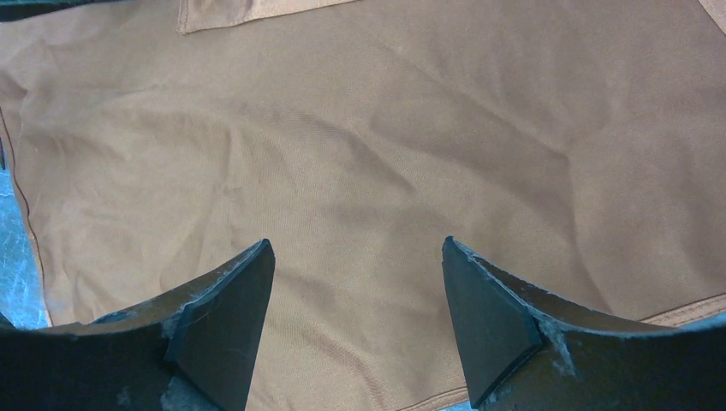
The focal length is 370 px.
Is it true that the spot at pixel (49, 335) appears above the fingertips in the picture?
no

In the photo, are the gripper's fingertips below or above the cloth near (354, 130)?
below

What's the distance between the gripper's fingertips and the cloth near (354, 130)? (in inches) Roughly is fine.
4 inches

